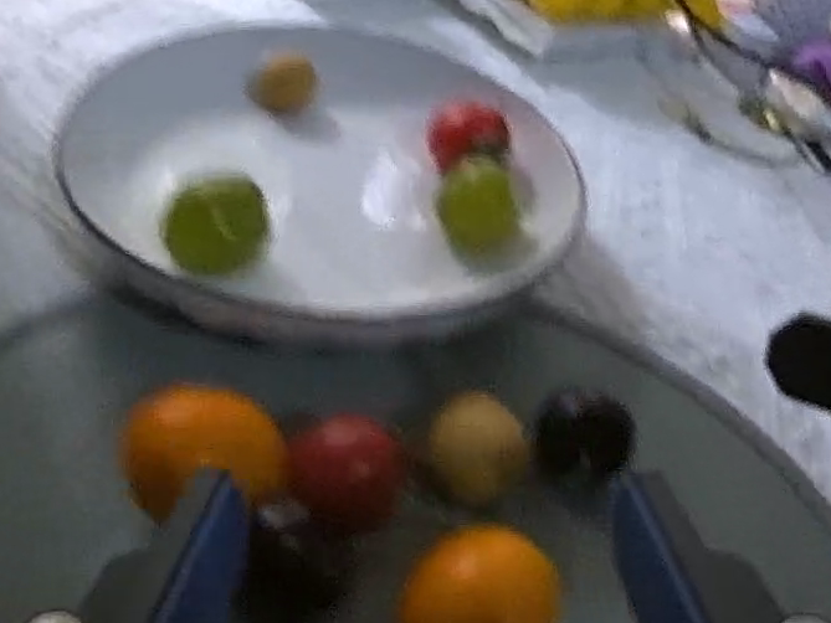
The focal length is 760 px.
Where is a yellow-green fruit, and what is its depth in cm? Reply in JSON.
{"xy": [480, 451], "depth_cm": 18.0}
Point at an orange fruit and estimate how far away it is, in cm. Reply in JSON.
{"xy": [480, 602], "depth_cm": 14.3}
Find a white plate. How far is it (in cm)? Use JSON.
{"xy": [363, 266], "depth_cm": 24.2}
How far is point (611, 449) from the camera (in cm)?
19.2
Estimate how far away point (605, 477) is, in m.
0.196
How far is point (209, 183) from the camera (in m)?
0.211
